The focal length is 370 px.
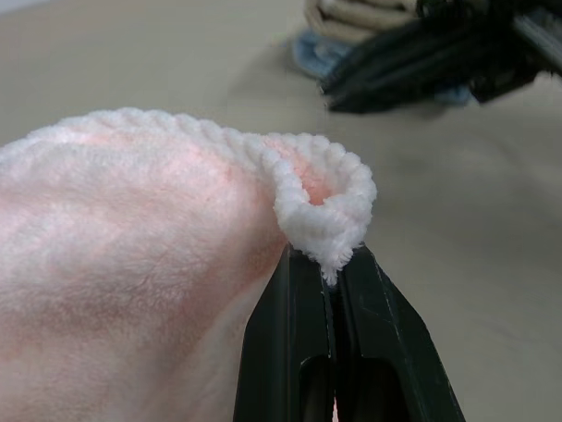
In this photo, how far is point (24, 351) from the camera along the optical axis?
0.095 metres

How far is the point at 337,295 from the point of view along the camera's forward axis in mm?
70

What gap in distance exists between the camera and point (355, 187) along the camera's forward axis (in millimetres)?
87

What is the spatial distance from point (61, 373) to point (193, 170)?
0.208 feet

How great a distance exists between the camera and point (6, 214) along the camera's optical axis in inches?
4.00

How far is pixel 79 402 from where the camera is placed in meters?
0.090

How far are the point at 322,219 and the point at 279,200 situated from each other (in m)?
0.014

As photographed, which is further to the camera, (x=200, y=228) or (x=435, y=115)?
(x=435, y=115)

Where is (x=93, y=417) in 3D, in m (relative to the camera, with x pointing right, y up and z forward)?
(-0.046, -0.051, 0.089)

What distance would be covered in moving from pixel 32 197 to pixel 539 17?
18.4 cm

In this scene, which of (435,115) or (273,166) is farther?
(435,115)

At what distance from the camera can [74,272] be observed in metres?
0.099

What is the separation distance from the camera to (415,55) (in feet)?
0.512

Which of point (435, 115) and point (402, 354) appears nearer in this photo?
point (402, 354)

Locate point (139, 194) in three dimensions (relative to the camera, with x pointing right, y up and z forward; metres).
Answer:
(-0.040, 0.005, 0.104)

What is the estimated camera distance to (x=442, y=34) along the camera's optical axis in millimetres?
155

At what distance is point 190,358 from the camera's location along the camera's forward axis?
0.091 m

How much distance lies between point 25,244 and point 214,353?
0.061 m

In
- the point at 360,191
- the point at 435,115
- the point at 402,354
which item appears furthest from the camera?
the point at 435,115

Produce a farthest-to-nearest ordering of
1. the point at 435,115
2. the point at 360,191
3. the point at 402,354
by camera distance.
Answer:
the point at 435,115
the point at 360,191
the point at 402,354

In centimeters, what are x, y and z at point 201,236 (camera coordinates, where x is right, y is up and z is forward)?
(-2.2, -0.7, 10.1)

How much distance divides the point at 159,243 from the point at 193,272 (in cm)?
1.3

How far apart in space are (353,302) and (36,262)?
0.086 metres
